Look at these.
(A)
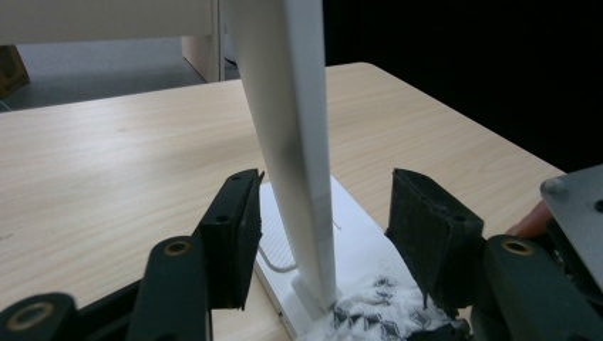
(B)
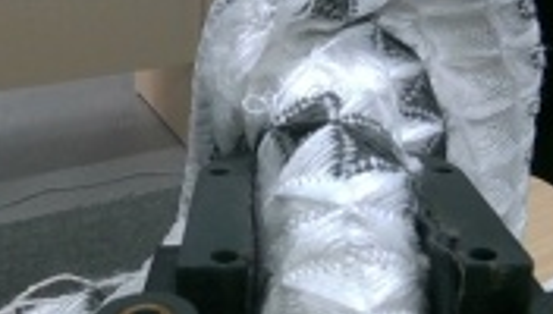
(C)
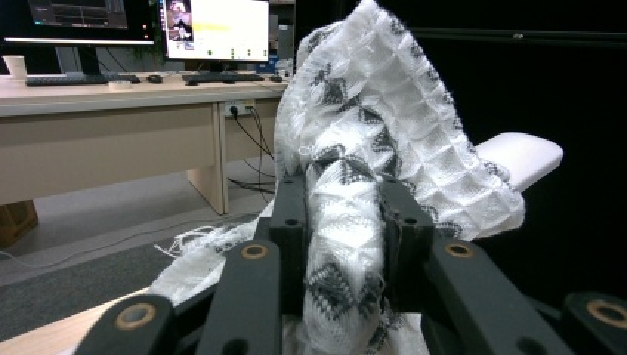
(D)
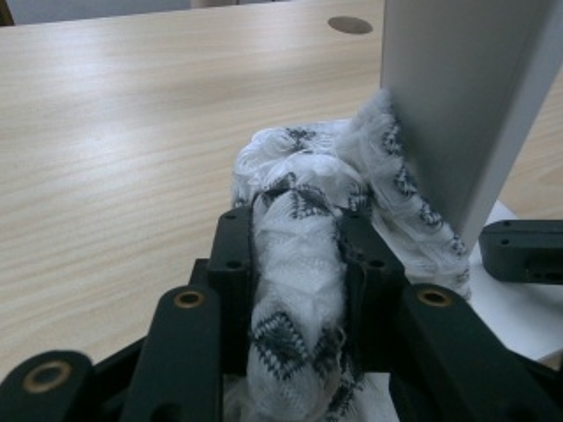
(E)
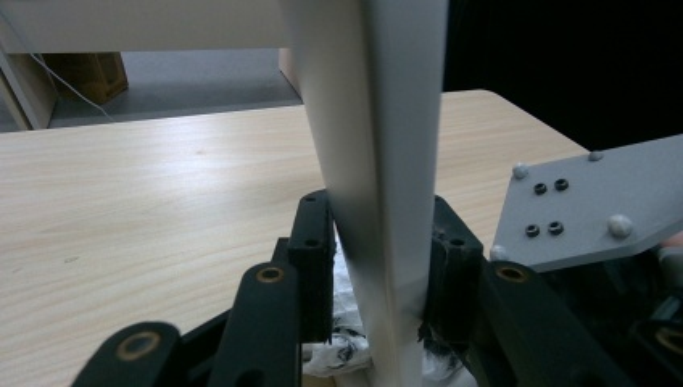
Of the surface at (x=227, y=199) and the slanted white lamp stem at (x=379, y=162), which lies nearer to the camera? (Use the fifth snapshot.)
the slanted white lamp stem at (x=379, y=162)
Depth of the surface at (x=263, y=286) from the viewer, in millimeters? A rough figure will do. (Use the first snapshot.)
242 millimeters from the camera.
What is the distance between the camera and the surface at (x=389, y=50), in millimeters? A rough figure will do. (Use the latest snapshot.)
The surface at (x=389, y=50) sits about 43 millimeters away.
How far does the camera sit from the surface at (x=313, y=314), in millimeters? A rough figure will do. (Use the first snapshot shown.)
It's 211 millimeters away.
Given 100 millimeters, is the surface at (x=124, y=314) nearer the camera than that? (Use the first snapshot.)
Yes.
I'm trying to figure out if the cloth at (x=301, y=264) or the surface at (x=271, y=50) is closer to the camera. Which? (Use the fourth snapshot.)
The closer one is the cloth at (x=301, y=264).
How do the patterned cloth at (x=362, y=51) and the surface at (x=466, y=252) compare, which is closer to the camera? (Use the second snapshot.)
The nearer one is the surface at (x=466, y=252).
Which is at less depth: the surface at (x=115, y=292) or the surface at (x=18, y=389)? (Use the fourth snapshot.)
Pretty sure it's the surface at (x=18, y=389).
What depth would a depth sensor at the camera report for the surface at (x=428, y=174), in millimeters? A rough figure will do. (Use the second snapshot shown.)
It's 98 millimeters away.
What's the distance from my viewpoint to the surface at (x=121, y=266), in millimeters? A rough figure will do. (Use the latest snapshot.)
Somewhere near 263 millimeters.
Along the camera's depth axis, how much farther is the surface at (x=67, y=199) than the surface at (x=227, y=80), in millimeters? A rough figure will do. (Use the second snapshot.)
1683 millimeters.
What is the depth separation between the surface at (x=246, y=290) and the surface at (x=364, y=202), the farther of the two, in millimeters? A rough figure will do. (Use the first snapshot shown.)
About 250 millimeters.
